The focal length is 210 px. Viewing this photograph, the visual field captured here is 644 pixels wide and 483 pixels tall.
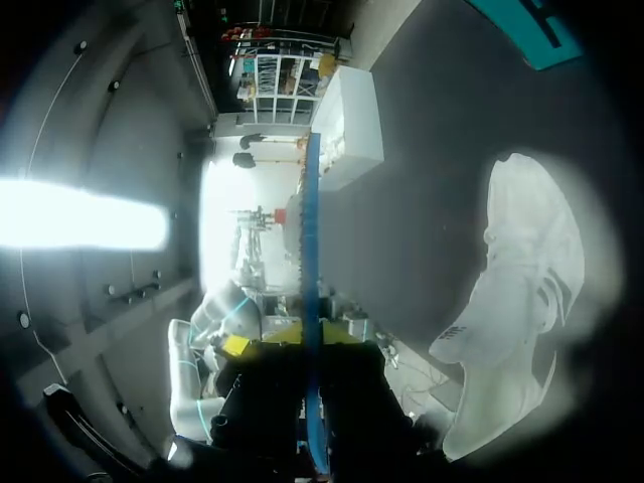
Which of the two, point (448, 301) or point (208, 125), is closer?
point (448, 301)

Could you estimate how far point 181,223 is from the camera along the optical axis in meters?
4.201

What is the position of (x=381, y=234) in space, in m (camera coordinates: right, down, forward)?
(0.154, -0.021, 0.481)

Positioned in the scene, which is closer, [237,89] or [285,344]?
[285,344]

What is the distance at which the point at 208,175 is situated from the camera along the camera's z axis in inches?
173.43

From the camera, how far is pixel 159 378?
245.3cm

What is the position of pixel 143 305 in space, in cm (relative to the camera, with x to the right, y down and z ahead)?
(-266.6, 94.9, 238.8)

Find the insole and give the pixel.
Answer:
[533,242]

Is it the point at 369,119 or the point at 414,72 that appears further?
the point at 369,119

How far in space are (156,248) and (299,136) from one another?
13.278ft

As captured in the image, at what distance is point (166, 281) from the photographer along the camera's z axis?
11.536 ft

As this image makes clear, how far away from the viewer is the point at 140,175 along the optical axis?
2456mm

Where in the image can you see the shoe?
[523, 303]

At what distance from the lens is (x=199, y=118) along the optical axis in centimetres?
382.7

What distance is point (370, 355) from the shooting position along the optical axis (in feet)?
0.247

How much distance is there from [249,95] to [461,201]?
4.389 m

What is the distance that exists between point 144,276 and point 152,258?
41.4 centimetres

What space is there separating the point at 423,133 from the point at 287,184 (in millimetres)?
4606

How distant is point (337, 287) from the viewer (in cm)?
82.8
